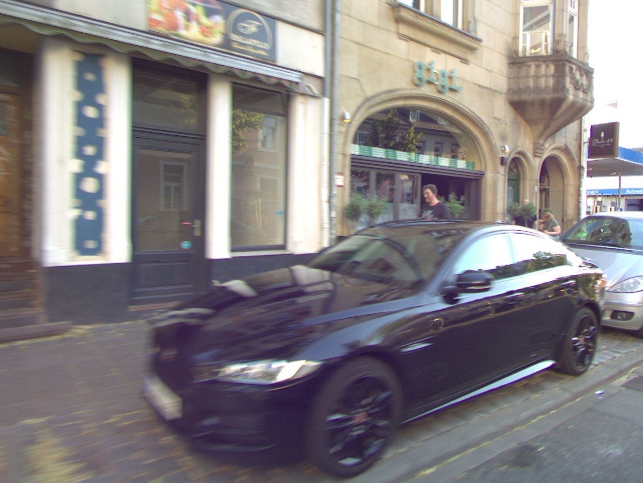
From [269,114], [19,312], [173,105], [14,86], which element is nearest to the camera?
[19,312]

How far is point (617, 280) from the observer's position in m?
5.64

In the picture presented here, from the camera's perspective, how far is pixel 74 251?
594cm

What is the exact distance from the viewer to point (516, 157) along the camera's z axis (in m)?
11.9

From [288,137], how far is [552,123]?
7.64 m

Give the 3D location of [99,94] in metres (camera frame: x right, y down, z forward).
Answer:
(-2.67, -1.72, 5.93)

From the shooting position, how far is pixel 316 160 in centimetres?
785

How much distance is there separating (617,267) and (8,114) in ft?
26.3

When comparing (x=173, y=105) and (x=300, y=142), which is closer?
(x=300, y=142)

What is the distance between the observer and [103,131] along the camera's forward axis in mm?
5964

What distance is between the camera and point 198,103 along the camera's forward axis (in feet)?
22.8

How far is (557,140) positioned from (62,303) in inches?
481

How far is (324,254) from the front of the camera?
14.5 ft

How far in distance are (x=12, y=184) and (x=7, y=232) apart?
59 centimetres

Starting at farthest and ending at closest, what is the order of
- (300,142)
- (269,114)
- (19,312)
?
(269,114), (300,142), (19,312)

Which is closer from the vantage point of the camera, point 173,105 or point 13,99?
point 13,99

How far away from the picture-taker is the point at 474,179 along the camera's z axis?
11.1m

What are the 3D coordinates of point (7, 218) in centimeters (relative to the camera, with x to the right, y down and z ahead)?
(-401, -29, 648)

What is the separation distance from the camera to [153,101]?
928cm

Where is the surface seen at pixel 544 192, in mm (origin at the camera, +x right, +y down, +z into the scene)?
(7140, -1511, 14415)

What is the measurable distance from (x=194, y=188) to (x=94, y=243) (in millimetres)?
1548

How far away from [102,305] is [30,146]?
2.18 metres

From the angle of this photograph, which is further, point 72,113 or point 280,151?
point 280,151
